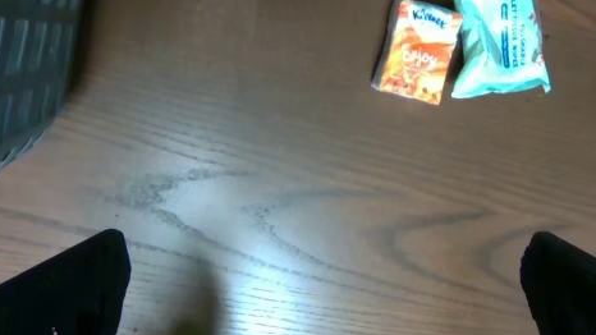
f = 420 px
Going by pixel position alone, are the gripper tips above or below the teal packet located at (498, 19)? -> Below.
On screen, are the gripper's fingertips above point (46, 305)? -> Yes.
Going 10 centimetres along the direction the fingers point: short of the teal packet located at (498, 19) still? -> Yes.
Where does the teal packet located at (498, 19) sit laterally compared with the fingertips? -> Right by 13.1 centimetres.
